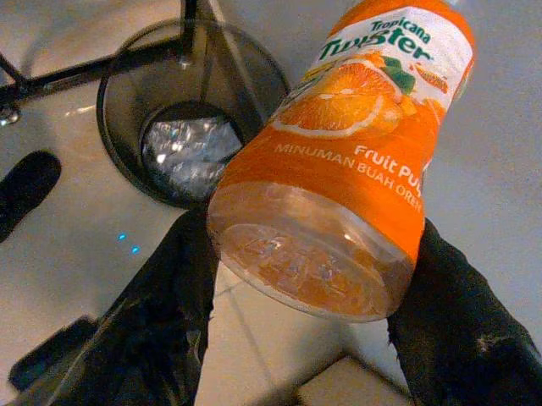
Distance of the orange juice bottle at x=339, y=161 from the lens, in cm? 6.8
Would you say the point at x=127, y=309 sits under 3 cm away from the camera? No.
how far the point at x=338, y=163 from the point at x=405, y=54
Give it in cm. 5.5
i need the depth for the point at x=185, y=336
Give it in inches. 2.6
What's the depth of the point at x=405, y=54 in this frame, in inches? 4.0
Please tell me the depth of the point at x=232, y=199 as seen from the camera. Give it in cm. 7.3
